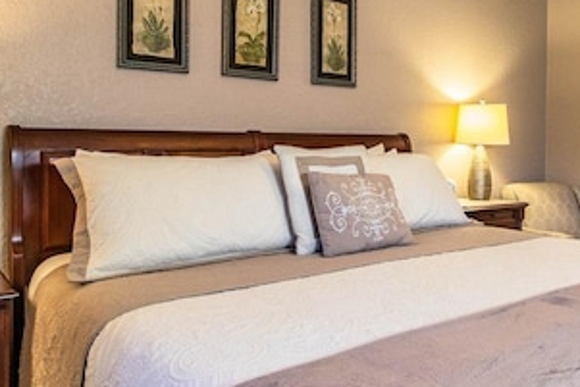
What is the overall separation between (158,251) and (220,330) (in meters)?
0.71

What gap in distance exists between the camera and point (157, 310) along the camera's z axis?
4.78 feet

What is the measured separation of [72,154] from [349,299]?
1.42m

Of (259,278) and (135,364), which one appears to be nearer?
(135,364)

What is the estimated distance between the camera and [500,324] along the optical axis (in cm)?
121

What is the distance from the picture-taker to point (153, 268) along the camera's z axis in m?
1.92

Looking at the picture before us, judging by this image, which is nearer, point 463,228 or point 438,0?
point 463,228

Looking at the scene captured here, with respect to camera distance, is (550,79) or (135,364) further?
(550,79)

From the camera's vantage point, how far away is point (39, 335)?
1.93 meters

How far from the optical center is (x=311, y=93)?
3.11 m

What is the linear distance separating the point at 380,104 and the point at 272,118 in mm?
754

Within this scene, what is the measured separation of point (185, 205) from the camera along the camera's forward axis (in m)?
2.02

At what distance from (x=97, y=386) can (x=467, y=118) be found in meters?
2.82

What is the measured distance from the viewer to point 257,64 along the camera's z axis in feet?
9.54

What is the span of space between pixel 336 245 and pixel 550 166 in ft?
9.66

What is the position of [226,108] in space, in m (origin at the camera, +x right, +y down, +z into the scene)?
(-0.29, -0.42, 2.85)

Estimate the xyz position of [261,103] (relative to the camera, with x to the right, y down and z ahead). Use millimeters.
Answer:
(-132, -464, 2950)

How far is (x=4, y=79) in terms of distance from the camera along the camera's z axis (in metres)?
2.38

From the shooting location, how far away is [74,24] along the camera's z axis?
249cm

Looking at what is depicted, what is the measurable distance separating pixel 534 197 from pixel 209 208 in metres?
2.69

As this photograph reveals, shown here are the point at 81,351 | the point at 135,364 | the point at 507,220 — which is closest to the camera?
the point at 135,364

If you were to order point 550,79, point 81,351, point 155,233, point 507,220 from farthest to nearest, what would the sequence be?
point 550,79 → point 507,220 → point 155,233 → point 81,351

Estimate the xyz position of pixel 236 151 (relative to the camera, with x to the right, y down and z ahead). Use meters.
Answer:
(-0.24, -0.20, 2.77)
